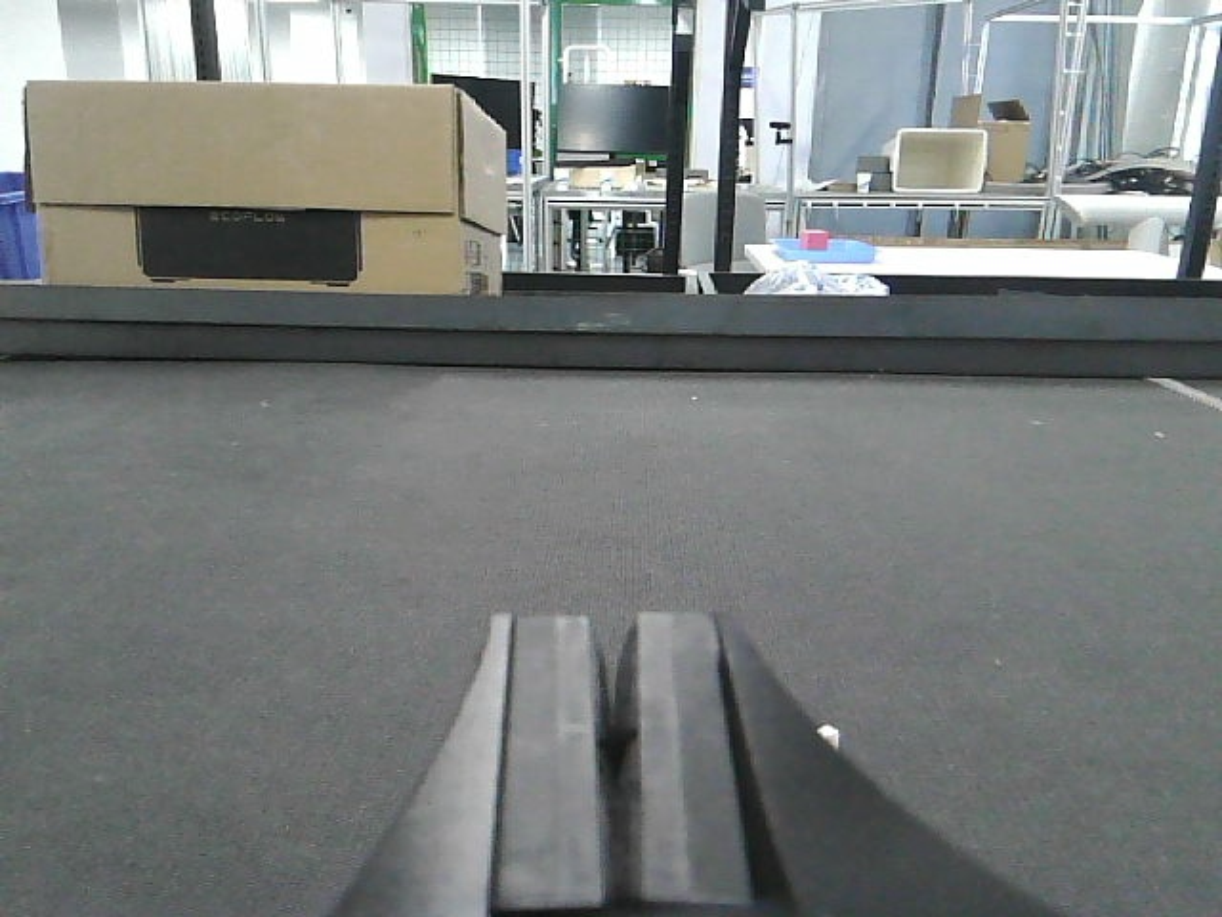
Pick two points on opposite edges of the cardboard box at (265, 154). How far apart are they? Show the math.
Real span: about 20.6 cm
Edge pixels: (264, 286), (267, 84)
Apparent span = sqrt((267 - 264)^2 + (286 - 84)^2) = 202 px
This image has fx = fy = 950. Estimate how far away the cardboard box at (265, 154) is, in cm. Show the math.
Distance = focal length * real span / apparent span = 950 * 20.6 / 202 = 96.9 cm
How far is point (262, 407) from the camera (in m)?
0.847
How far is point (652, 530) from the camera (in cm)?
59.3
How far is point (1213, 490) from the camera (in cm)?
66.5
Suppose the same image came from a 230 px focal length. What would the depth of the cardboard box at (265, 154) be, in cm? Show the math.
Distance = focal length * real span / apparent span = 230 * 20.6 / 202 = 23.5 cm
